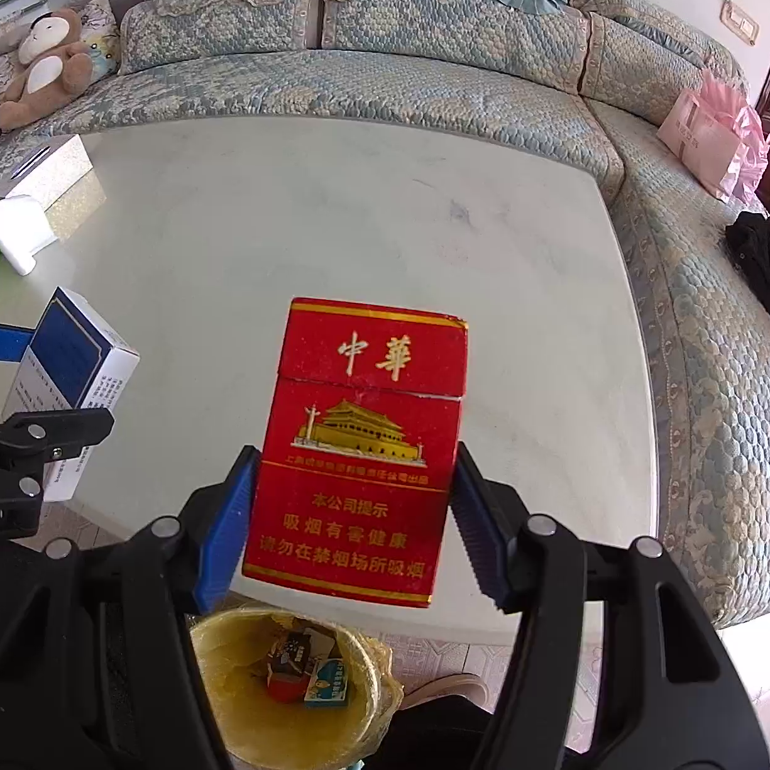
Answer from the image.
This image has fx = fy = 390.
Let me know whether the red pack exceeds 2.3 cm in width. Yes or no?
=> yes
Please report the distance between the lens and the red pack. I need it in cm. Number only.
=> 10.9
